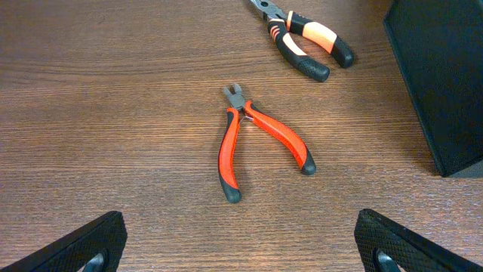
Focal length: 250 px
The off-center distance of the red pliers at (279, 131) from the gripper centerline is 1.2 inches right.
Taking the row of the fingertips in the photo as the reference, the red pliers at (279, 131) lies above it.
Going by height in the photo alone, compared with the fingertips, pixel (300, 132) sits higher.
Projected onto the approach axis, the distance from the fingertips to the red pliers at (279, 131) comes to 4.4 inches.
